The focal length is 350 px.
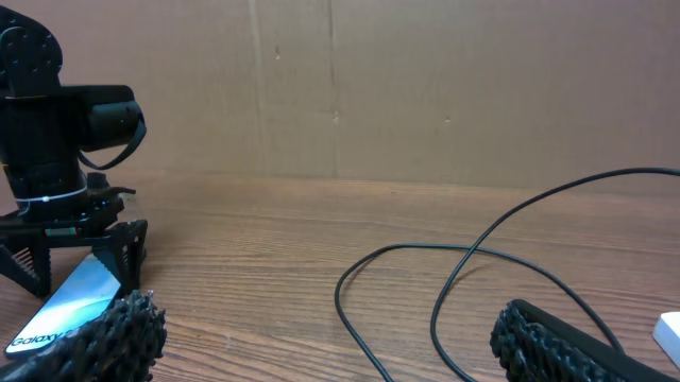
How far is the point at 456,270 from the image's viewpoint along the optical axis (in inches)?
15.41

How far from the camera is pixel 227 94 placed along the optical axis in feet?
2.13

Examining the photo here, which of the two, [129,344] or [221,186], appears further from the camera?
[221,186]

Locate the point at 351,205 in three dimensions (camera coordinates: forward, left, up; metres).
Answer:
(0.556, -0.024, -0.026)

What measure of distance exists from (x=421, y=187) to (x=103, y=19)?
675 mm

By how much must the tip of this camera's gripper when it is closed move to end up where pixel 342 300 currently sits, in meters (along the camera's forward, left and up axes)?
(0.266, -0.007, -0.082)

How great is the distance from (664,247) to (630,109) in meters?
0.21

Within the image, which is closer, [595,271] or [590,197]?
[595,271]

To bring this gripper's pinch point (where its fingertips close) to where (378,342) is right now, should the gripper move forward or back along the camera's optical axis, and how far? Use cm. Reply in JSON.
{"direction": "forward", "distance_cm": 21.5}

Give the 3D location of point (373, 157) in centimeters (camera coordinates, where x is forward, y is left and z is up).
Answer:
(62.6, -6.7, 5.8)

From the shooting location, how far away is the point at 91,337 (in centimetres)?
7.1

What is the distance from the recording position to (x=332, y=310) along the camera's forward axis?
34.8cm

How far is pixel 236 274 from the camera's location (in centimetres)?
40.8

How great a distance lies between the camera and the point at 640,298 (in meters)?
0.34

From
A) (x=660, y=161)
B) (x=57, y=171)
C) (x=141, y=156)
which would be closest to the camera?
(x=57, y=171)

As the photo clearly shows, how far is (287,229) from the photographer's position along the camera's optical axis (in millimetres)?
497

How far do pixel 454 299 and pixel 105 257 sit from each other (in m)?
0.35

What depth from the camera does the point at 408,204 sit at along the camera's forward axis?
21.50 inches

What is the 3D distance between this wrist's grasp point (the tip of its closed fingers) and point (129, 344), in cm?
5.1

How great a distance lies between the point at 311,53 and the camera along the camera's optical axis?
58.3cm

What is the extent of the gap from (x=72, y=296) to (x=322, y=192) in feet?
1.21

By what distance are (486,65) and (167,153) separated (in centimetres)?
63.6

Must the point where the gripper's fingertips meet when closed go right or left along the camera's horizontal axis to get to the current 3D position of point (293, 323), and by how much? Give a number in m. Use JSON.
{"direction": "left", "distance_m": 0.042}

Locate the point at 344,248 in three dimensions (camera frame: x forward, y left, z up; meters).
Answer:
(0.445, -0.011, -0.077)

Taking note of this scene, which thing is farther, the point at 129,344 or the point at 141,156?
the point at 141,156

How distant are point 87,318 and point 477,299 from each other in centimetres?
39.4

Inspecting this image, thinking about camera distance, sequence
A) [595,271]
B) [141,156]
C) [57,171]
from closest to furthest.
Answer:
[57,171] → [595,271] → [141,156]
